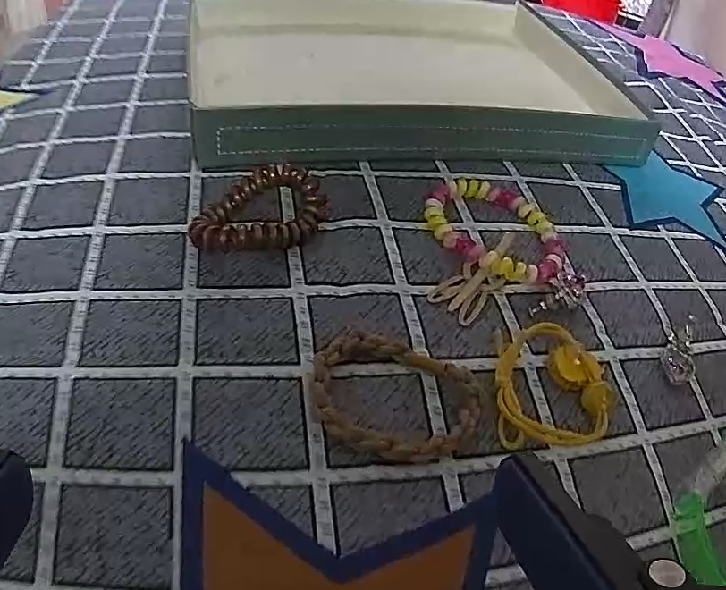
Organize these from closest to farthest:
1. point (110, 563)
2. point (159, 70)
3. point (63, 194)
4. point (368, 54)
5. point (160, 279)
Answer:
point (110, 563)
point (160, 279)
point (63, 194)
point (159, 70)
point (368, 54)

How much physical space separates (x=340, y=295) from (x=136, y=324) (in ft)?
0.263

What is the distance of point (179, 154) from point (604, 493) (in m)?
0.250

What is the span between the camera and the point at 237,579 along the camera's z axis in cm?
14.1

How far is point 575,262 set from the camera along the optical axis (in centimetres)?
25.5

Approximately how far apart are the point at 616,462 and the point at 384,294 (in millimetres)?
114

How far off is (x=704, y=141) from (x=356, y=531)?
1.386 ft

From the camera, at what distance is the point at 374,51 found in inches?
14.89

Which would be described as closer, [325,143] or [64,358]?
[64,358]

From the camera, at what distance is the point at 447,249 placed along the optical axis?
0.810 ft

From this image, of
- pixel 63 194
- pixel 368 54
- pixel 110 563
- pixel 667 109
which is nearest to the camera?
pixel 110 563

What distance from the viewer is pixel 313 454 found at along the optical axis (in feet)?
0.564

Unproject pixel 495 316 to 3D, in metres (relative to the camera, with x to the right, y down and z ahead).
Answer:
(0.055, 0.009, 0.224)

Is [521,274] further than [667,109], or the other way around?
[667,109]

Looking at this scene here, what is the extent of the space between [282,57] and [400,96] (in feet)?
0.299

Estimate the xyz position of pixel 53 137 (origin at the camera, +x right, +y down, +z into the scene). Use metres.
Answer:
(-0.173, -0.092, 0.269)

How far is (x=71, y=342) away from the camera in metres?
0.183

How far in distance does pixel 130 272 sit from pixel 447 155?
176mm

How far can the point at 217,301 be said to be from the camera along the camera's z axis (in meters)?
0.208

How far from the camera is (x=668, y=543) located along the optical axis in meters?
0.165

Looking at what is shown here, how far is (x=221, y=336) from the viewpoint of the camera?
7.76 inches

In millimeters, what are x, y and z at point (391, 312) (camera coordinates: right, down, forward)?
(11, 7, 217)
